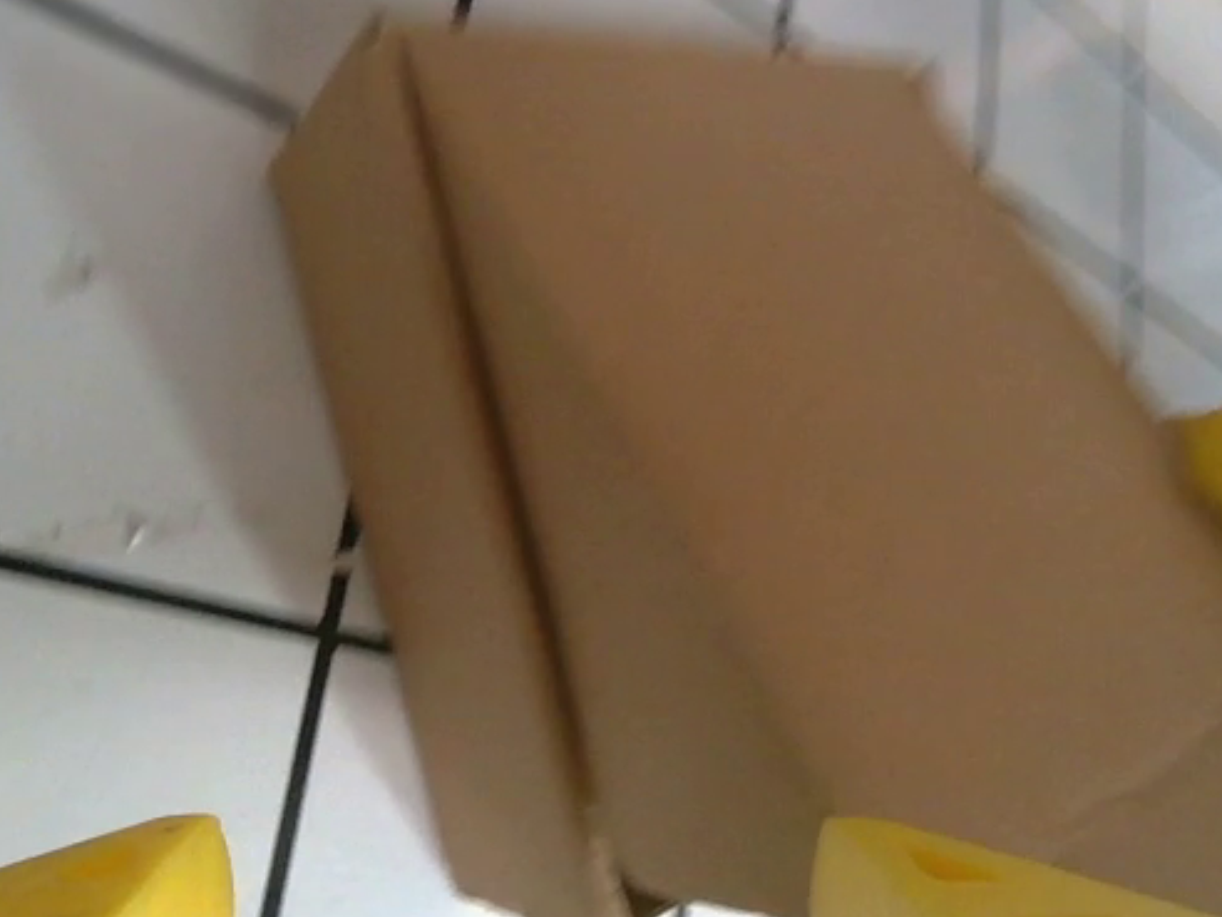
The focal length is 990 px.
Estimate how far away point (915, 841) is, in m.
0.084
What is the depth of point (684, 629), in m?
0.138
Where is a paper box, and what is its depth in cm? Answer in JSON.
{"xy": [758, 525], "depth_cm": 14.3}
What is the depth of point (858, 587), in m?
0.146
